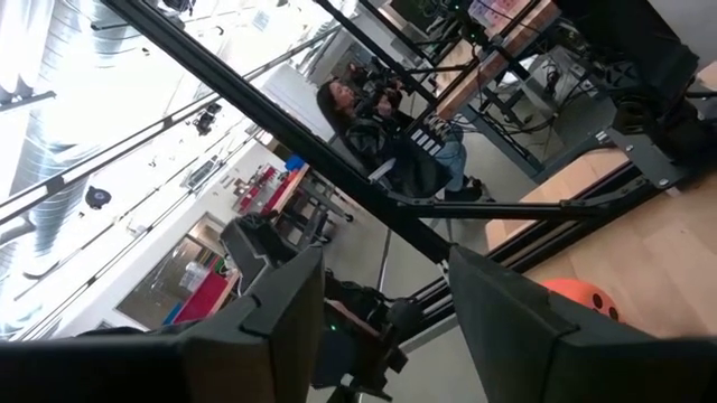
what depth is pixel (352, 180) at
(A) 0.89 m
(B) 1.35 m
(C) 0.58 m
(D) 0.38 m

C

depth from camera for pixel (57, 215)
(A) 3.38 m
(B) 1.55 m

A

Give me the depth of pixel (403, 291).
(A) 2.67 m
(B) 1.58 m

A

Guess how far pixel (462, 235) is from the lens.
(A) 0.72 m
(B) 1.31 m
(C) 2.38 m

C

